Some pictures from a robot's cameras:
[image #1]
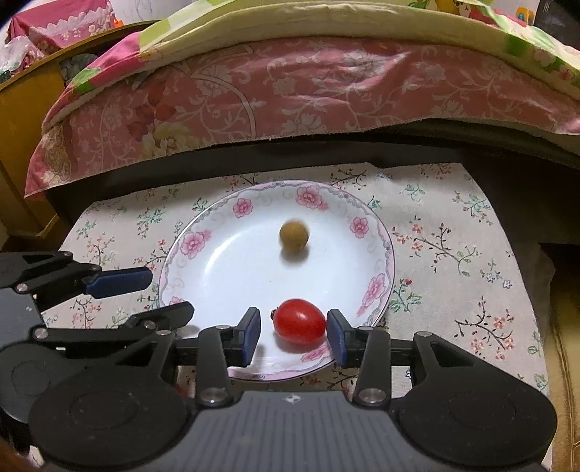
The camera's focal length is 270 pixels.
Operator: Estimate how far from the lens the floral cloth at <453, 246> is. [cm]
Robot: approximately 21.3 cm
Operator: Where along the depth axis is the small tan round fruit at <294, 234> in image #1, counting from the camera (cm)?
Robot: approximately 21.7 cm
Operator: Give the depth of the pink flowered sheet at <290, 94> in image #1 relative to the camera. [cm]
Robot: approximately 24.3 cm
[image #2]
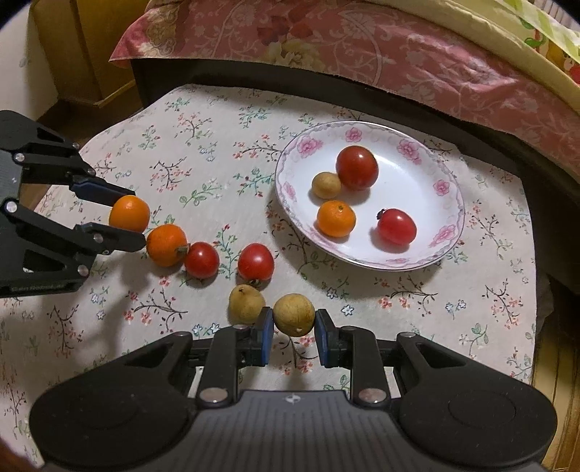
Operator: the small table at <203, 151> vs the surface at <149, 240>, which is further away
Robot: the small table at <203, 151>
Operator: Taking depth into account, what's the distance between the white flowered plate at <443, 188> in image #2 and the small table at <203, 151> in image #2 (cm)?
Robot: approximately 26.9 cm
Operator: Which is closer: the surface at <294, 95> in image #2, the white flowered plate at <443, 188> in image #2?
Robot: the white flowered plate at <443, 188> in image #2
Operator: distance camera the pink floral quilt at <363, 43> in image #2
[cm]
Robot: approximately 24.9 cm
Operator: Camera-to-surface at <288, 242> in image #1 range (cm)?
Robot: approximately 22.0 cm
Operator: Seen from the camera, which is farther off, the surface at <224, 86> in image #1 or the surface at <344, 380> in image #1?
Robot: the surface at <224, 86> in image #1
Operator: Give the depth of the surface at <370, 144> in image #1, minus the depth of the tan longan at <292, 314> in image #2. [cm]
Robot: 13.3 cm
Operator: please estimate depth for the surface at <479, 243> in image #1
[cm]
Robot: approximately 20.7 cm
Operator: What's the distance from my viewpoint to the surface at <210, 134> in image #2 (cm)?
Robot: approximately 30.1 cm
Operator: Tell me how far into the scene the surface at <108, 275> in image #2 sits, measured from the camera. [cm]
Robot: approximately 21.0 cm
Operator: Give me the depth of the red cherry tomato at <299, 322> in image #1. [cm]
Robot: approximately 15.6 cm
